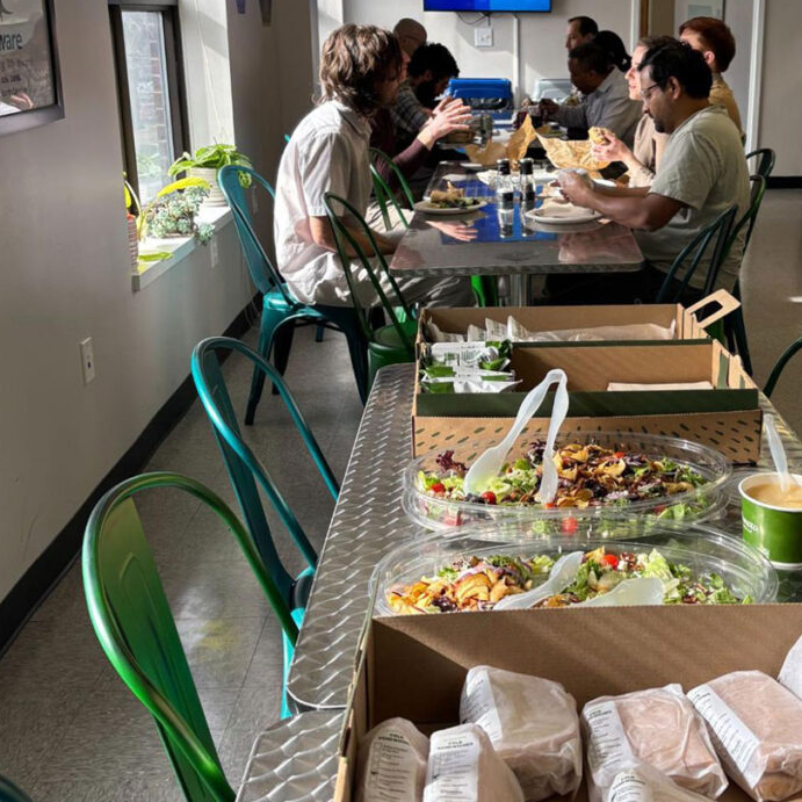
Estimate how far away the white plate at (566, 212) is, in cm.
369.1
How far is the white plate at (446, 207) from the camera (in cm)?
386.7
